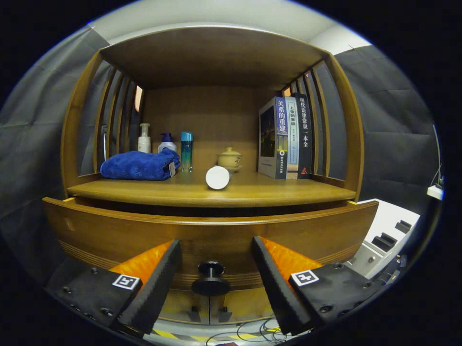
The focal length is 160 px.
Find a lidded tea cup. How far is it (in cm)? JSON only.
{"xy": [230, 158], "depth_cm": 47.2}
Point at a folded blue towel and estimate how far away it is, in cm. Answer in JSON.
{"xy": [141, 165], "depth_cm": 31.5}
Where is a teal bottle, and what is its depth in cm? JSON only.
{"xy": [186, 150], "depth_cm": 52.2}
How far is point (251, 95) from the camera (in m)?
0.520
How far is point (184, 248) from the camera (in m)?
0.144
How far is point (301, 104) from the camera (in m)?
0.322
